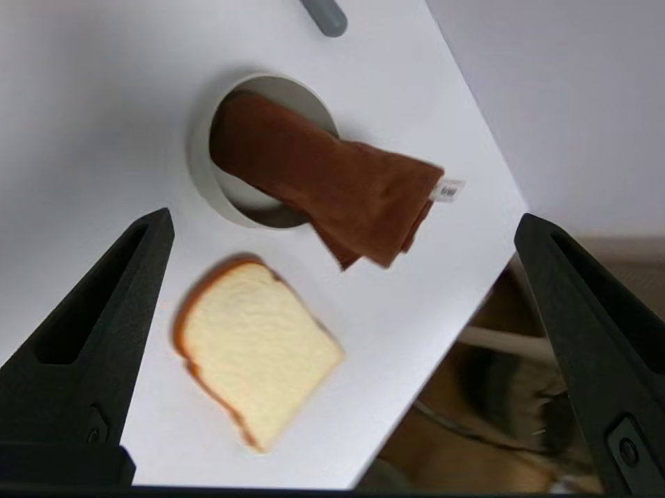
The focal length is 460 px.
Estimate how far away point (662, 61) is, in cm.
41.9
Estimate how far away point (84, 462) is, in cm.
6.1
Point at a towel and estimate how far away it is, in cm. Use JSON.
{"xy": [336, 181], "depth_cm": 30.8}
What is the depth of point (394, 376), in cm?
48.1
